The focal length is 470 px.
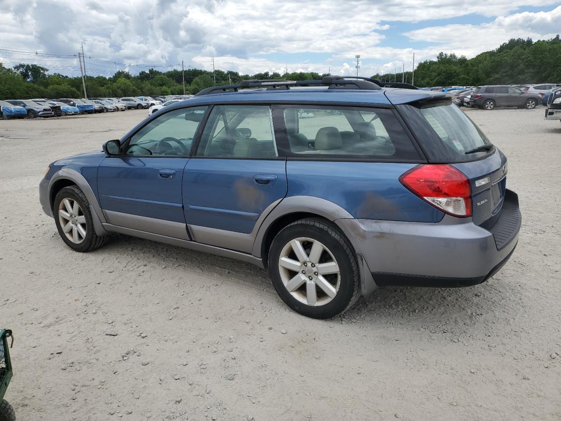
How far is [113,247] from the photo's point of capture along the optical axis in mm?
5188

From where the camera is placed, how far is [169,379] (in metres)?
2.84

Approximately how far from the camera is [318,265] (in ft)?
10.9

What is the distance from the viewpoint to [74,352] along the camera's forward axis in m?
3.15

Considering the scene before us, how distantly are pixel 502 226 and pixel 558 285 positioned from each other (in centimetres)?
114

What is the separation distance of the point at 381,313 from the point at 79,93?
258 feet

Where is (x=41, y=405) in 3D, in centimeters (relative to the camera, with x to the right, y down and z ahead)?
(-135, 110, 263)

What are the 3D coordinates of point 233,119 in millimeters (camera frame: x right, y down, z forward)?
(-395, -759, 3902)

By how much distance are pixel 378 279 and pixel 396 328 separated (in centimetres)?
48

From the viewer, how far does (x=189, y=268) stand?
455cm

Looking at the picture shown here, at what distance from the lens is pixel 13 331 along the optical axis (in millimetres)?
3441

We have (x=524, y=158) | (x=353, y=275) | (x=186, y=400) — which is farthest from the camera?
(x=524, y=158)

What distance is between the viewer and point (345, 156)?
3262 mm

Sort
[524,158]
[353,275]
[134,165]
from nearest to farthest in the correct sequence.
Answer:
[353,275]
[134,165]
[524,158]

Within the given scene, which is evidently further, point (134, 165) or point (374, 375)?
point (134, 165)

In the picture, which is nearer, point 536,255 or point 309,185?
point 309,185

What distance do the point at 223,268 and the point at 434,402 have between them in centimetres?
247

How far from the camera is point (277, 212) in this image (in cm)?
343

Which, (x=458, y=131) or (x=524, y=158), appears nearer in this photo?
(x=458, y=131)

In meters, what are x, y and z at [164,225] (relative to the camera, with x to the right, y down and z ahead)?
(-1.05, 0.14, 4.21)

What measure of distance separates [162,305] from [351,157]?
76.5 inches

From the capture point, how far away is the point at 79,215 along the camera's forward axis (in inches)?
195

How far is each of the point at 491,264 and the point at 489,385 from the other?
0.75m
